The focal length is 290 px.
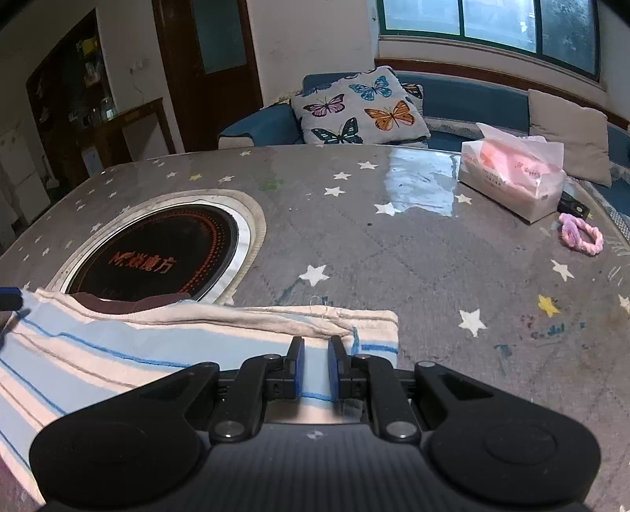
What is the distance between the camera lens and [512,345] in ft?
0.55

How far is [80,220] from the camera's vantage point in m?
0.42

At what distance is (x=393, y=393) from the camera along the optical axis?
73 millimetres

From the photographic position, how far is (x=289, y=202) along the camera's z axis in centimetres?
34.2

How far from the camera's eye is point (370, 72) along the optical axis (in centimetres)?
132.9

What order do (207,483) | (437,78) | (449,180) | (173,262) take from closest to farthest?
(207,483)
(173,262)
(449,180)
(437,78)

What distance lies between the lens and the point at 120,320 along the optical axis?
0.698ft

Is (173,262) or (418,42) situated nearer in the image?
(173,262)

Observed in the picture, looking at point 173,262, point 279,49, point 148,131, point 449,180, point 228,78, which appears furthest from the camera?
point 148,131

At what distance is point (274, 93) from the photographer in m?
1.80

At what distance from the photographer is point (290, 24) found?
55.84 inches

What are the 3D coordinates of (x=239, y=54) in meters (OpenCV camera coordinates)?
(-0.630, -1.837, 1.894)

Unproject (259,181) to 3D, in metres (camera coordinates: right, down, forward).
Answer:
(-0.079, -0.131, 0.400)

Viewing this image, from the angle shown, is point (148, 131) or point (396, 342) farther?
point (148, 131)

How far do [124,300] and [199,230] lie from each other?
122 millimetres

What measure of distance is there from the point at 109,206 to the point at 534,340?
637 millimetres

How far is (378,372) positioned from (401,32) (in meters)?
2.65

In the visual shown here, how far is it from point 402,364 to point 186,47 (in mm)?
2816

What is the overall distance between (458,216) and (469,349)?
171 millimetres

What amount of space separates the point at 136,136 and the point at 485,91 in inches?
117.70

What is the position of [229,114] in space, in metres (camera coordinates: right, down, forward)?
(-0.731, -1.360, 2.171)

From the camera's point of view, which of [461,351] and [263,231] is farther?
[263,231]

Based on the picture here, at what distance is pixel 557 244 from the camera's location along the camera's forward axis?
0.780ft
